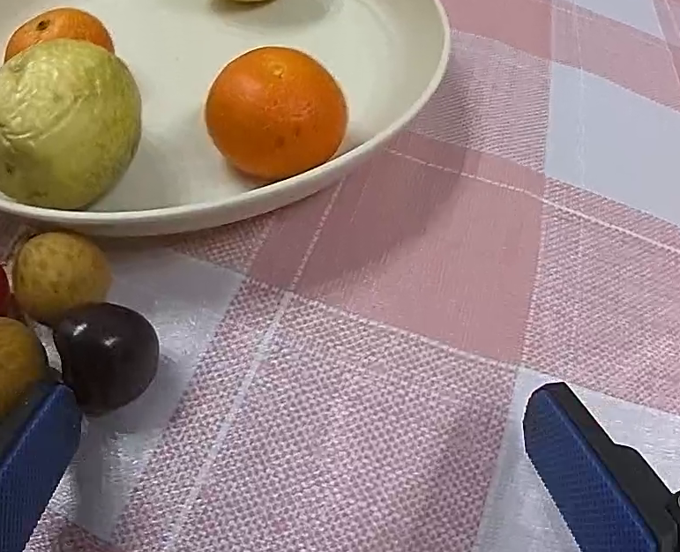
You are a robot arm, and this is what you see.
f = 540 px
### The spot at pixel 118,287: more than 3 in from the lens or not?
Yep.

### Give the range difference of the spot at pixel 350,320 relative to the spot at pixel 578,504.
From the viewpoint, the spot at pixel 350,320 is farther than the spot at pixel 578,504 by approximately 2.0 in.

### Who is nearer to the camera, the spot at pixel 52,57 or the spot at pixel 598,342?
Between the spot at pixel 52,57 and the spot at pixel 598,342, the one more in the foreground is the spot at pixel 52,57.

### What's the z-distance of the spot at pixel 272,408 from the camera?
From the lens, the spot at pixel 272,408 is about 4.9 in away.

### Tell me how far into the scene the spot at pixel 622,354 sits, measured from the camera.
The distance between the lens and the spot at pixel 622,354 is 5.5 in.

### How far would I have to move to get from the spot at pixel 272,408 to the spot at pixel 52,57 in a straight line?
The distance separating the spot at pixel 272,408 and the spot at pixel 52,57 is roughly 4.0 in.

